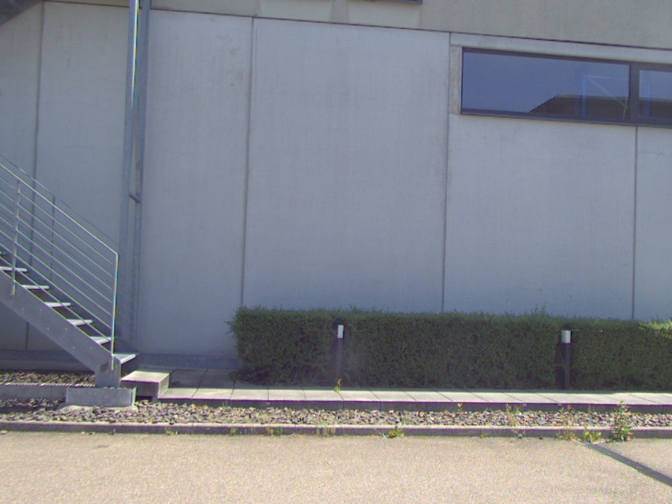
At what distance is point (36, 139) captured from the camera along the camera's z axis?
353 inches

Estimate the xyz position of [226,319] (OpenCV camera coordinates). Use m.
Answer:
(-1.51, 0.91, 9.15)

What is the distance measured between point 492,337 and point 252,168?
3.93 meters

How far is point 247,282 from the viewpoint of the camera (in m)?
9.20

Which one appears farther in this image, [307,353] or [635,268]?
[635,268]

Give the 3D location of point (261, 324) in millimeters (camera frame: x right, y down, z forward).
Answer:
(-905, 838, 7943)

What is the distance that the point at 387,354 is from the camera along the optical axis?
8.12 meters

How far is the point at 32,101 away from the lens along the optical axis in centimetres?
901

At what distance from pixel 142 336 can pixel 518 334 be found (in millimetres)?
5017

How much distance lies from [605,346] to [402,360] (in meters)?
2.61

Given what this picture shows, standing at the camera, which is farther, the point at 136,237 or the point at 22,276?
the point at 136,237

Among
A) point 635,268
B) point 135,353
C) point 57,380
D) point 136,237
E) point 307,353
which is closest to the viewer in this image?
point 57,380

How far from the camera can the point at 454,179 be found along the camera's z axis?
9547mm

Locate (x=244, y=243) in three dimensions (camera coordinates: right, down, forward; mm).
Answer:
(-1289, -107, 9222)

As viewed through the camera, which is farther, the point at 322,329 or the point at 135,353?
the point at 322,329

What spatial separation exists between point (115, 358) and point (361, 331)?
290 cm

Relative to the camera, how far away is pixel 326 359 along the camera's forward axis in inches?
318

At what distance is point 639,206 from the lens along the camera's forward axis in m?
9.86

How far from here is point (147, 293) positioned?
29.7ft

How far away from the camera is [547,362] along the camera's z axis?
27.3 feet

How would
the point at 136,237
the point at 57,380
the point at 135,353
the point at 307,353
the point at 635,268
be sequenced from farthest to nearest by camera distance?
the point at 635,268 → the point at 136,237 → the point at 307,353 → the point at 135,353 → the point at 57,380

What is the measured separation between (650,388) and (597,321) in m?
1.05

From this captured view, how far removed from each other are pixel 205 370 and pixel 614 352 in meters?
5.28
